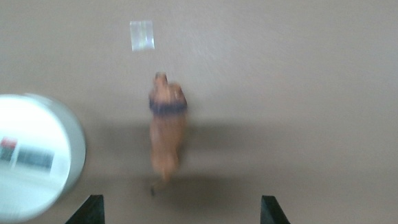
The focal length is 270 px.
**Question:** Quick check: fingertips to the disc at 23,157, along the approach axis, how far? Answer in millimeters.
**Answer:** 95 mm.

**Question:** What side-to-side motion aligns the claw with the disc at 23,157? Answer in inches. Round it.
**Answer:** 6 in left.

